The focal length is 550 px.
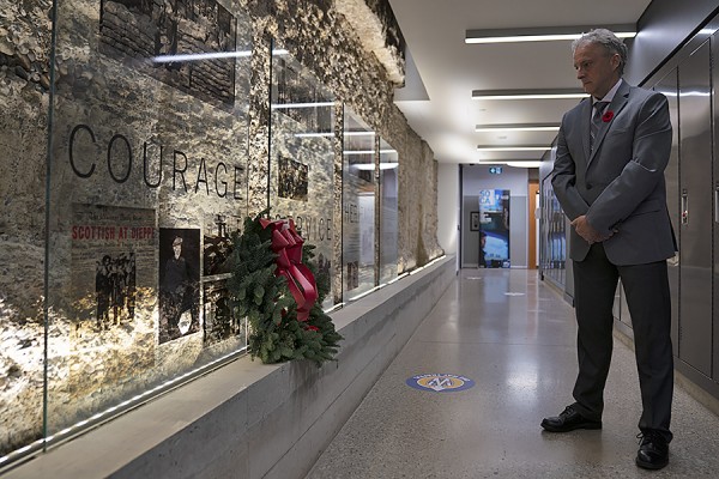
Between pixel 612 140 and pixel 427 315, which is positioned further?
pixel 427 315

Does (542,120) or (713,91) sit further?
(542,120)

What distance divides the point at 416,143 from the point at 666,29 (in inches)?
238

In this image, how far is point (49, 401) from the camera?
1.31 meters

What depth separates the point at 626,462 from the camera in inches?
90.3

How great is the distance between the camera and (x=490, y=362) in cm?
427

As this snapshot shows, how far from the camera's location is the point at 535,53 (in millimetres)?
5508

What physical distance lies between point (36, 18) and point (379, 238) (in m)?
4.26

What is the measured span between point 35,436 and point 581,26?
497 centimetres

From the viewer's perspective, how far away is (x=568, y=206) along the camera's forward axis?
249 centimetres

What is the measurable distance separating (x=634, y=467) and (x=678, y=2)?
2992mm

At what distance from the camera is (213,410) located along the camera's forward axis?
151cm

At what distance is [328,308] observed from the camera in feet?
11.3

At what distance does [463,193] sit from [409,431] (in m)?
15.7

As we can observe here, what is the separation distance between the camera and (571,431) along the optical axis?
2658mm

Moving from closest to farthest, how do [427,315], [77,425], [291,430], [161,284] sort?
[77,425], [161,284], [291,430], [427,315]

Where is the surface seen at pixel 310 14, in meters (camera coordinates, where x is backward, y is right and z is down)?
(-3.40, -0.30, -1.38)

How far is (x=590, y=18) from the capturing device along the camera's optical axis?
15.3 feet

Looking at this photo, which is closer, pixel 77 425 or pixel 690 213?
pixel 77 425

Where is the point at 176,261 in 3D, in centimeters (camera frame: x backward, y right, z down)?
(-182, -60, 7)

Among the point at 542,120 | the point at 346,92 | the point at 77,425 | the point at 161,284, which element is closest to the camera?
the point at 77,425

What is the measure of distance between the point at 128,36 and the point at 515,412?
101 inches

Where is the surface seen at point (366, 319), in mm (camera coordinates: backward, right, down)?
(-3320, 39, 477)
